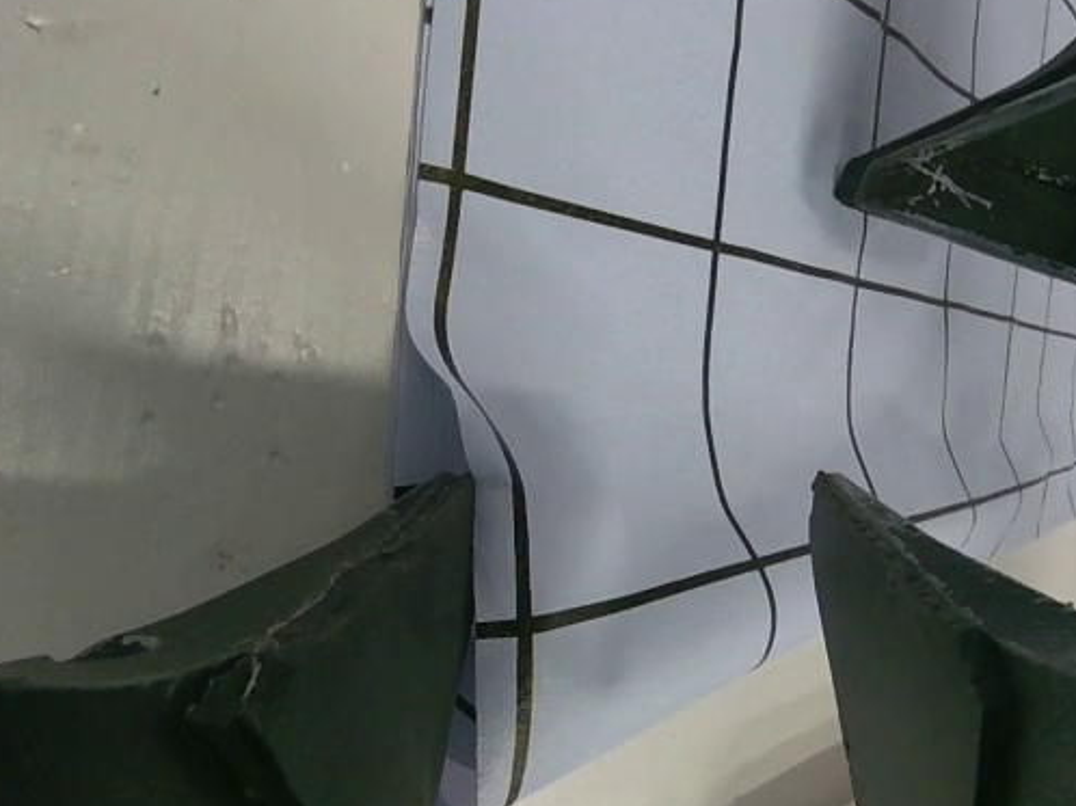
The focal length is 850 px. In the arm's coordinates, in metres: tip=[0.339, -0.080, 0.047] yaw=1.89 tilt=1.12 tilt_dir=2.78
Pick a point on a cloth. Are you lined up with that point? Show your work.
Cloth: pixel (599, 81)
Going straight down, the gripper lands at: (527, 472)
Offset right in the picture ≈ 0.022 m
Offset up in the picture ≈ 0.079 m
Picture right, in the arm's axes = (cos(yaw), sin(yaw)) = (cos(1.89), sin(1.89)) = (-0.314, 0.949)
Picture up, in the arm's axes = (-sin(yaw), cos(yaw)) = (-0.949, -0.314)
Move = offset right · picture right + offset up · picture up = 0.022 · (-0.314, 0.949) + 0.079 · (-0.949, -0.314) = (-0.082, -0.004) m
Target = tip + move = (0.339, -0.080) + (-0.082, -0.004) = (0.257, -0.084) m
Length of the move = √((-0.082)² + (-0.004)²) = 0.082 m
Lined up (within 0.02 m)? 0.082 ≥ 0.02, so no
